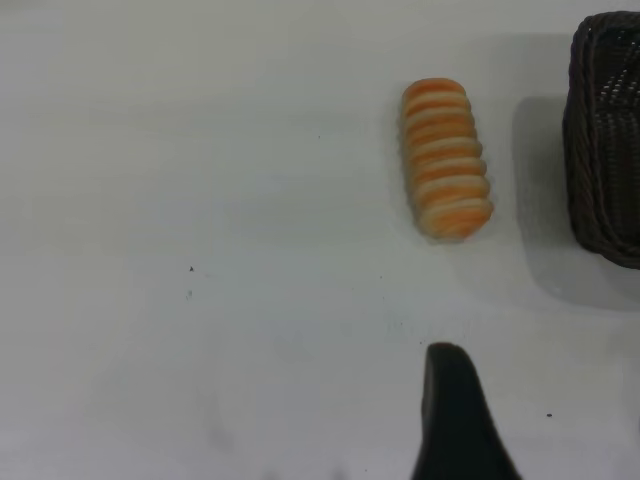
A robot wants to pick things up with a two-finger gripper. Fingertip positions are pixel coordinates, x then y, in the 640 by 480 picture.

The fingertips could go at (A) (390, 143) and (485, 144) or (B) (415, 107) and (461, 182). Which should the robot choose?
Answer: A

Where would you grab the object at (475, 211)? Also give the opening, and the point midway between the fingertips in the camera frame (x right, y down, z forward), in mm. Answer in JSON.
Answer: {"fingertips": [[395, 165], [489, 160]], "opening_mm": 84, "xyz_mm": [101, -74, 538]}

